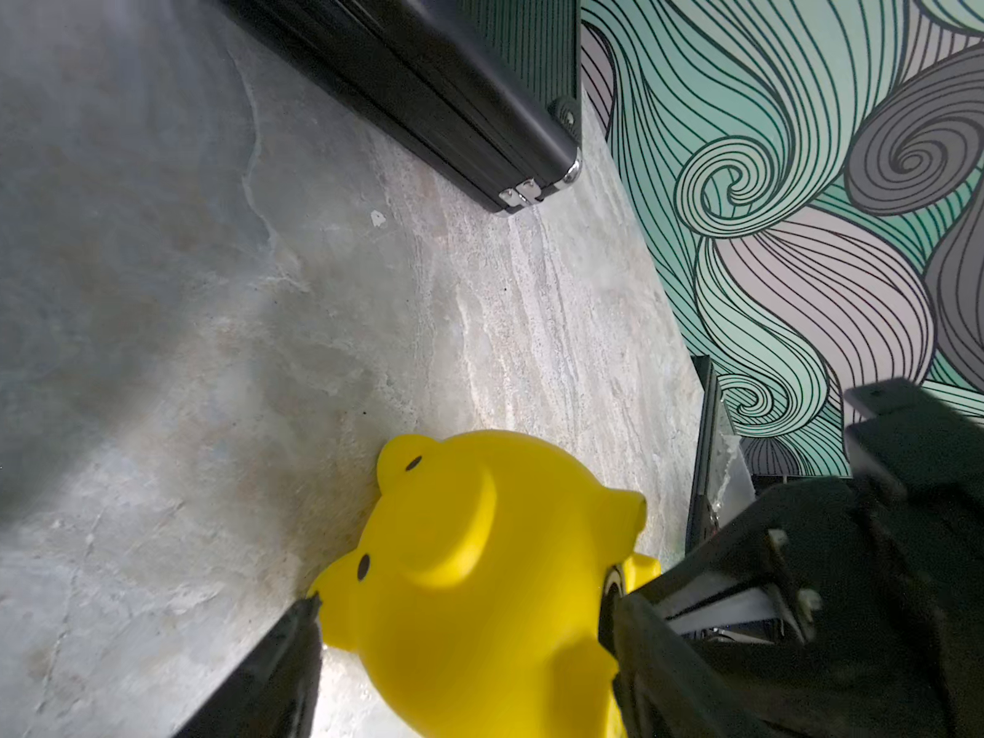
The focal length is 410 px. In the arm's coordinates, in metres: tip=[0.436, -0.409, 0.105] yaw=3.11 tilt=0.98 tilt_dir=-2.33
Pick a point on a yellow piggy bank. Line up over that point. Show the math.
Yellow piggy bank: at (460, 598)
Where the gripper would land: (297, 552)
Offset right in the picture ≈ 0.015 m
Offset up in the picture ≈ -0.004 m
Picture right, in the arm's axes = (cos(yaw), sin(yaw)) = (cos(3.11), sin(3.11)) = (-1.000, 0.032)
Picture up, in the arm's axes = (-sin(yaw), cos(yaw)) = (-0.032, -1.000)
Move = offset right · picture right + offset up · picture up = 0.015 · (-1.000, 0.032) + (-0.004) · (-0.032, -1.000) = (-0.015, 0.004) m
Target = tip + move = (0.436, -0.409) + (-0.015, 0.004) = (0.421, -0.405) m
Distance to move = √((-0.015)² + 0.004²) = 0.016 m
Lined up already (within 0.02 m)? 0.016 < 0.02, so yes
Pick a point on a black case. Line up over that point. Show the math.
Black case: at (460, 75)
Where the gripper would land: (297, 552)
Offset right in the picture ≈ 0.034 m
Offset up in the picture ≈ 0.189 m
Picture right, in the arm's axes = (cos(yaw), sin(yaw)) = (cos(3.11), sin(3.11)) = (-1.000, 0.032)
Picture up, in the arm's axes = (-sin(yaw), cos(yaw)) = (-0.032, -1.000)
Move = offset right · picture right + offset up · picture up = 0.034 · (-1.000, 0.032) + 0.189 · (-0.032, -1.000) = (-0.040, -0.188) m
Target = tip + move = (0.436, -0.409) + (-0.040, -0.188) = (0.396, -0.597) m
Distance to move = √((-0.040)² + (-0.188)²) = 0.192 m
Lined up already (within 0.02 m)? 0.192 ≥ 0.02, so no
